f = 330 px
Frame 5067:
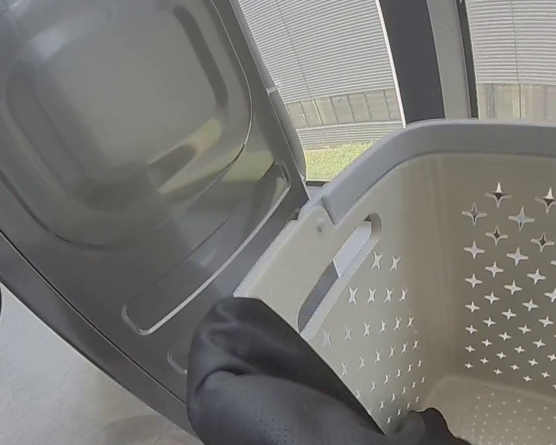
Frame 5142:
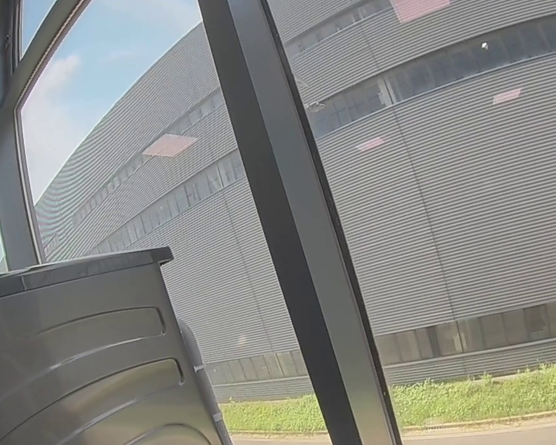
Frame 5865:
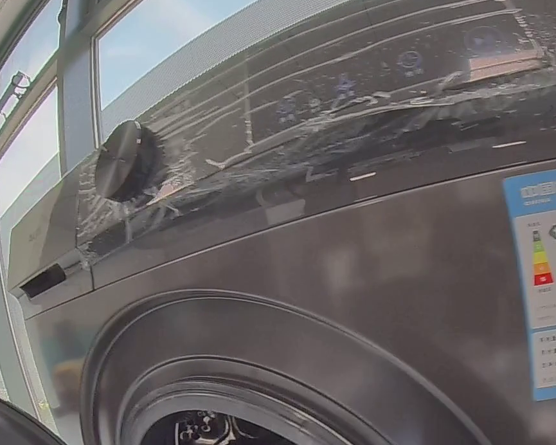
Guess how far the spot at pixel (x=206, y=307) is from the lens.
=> 8.6 inches
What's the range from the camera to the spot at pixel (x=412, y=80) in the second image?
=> 22.6 inches
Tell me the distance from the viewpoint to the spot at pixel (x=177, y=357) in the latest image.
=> 9.5 inches
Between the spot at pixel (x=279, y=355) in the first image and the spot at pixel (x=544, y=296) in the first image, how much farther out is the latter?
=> 4.6 inches
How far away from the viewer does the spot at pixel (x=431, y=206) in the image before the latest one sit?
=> 22.4 inches
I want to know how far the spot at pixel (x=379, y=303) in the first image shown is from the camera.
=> 10.6 inches
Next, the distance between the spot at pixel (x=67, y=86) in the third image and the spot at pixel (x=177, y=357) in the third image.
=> 63.3 inches
